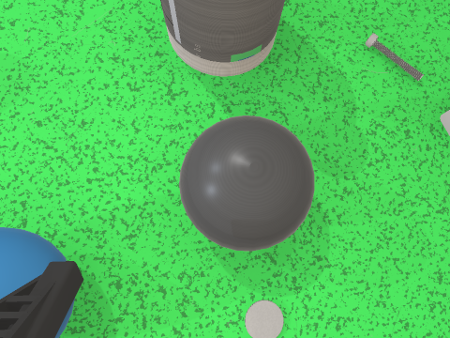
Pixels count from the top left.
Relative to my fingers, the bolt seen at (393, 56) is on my right.
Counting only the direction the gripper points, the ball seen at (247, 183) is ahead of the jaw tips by 3.4 cm.
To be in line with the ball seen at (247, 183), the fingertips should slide 0.6 cm to the left.
